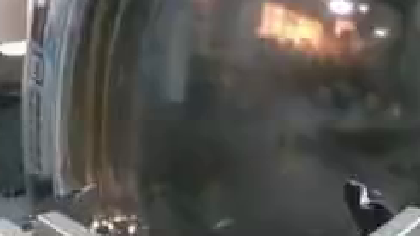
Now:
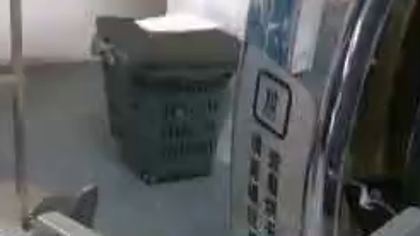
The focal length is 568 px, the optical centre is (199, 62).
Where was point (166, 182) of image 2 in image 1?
[23, 194]
